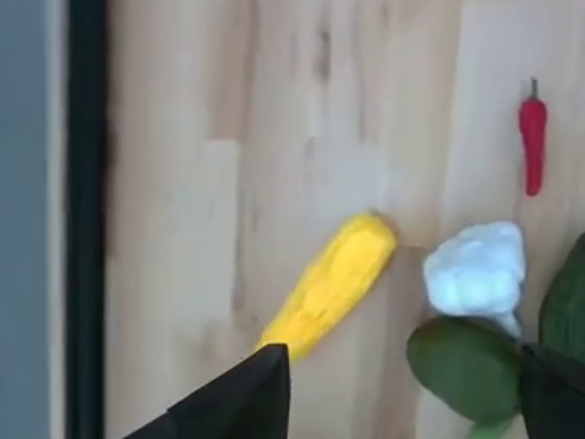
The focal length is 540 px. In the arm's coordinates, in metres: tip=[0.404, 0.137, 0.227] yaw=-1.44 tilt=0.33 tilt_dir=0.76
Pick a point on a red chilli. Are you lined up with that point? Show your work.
Red chilli: pixel (532, 108)
Going straight down, the gripper lands at: (442, 286)
Offset right in the picture ≈ 0.048 m
Offset up in the picture ≈ 0.098 m
Picture right, in the arm's axes = (cos(yaw), sin(yaw)) = (cos(-1.44), sin(-1.44)) = (0.130, -0.991)
Picture up, in the arm's axes = (-sin(yaw), cos(yaw)) = (0.991, 0.130)
Move = offset right × picture right + offset up × picture up = 0.048 × (0.130, -0.991) + 0.098 × (0.991, 0.130) = (0.103, -0.035) m
Target = tip + move = (0.404, 0.137) + (0.103, -0.035) = (0.507, 0.102) m
Distance to move = √(0.103² + (-0.035)²) = 0.109 m
Lined up (within 0.02 m)? 0.109 ≥ 0.02, so no
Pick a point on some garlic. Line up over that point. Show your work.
Garlic: pixel (476, 265)
Going straight down, the gripper lands at: (442, 286)
Offset right in the picture ≈ 0.018 m
Offset up in the picture ≈ 0.011 m
Picture right, in the arm's axes = (cos(yaw), sin(yaw)) = (cos(-1.44), sin(-1.44)) = (0.130, -0.991)
Picture up, in the arm's axes = (-sin(yaw), cos(yaw)) = (0.991, 0.130)
Move = offset right × picture right + offset up × picture up = 0.018 × (0.130, -0.991) + 0.011 × (0.991, 0.130) = (0.013, -0.016) m
Target = tip + move = (0.404, 0.137) + (0.013, -0.016) = (0.417, 0.121) m
Distance to move = √(0.013² + (-0.016)²) = 0.021 m
Lined up before moving (within 0.02 m)? 0.021 ≥ 0.02, so no
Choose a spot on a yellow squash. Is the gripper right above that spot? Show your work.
Yellow squash: pixel (343, 271)
Going straight down, the gripper lands at: (442, 286)
Offset right in the picture ≈ -0.057 m
Offset up in the picture ≈ 0.006 m
Picture right, in the arm's axes = (cos(yaw), sin(yaw)) = (cos(-1.44), sin(-1.44)) = (0.130, -0.991)
Picture up, in the arm's axes = (-sin(yaw), cos(yaw)) = (0.991, 0.130)
Move = offset right × picture right + offset up × picture up = -0.057 × (0.130, -0.991) + 0.006 × (0.991, 0.130) = (-0.001, 0.057) m
Target = tip + move = (0.404, 0.137) + (-0.001, 0.057) = (0.403, 0.194) m
Distance to move = √((-0.001)² + 0.057²) = 0.057 m
Lined up (within 0.02 m)? 0.057 ≥ 0.02, so no
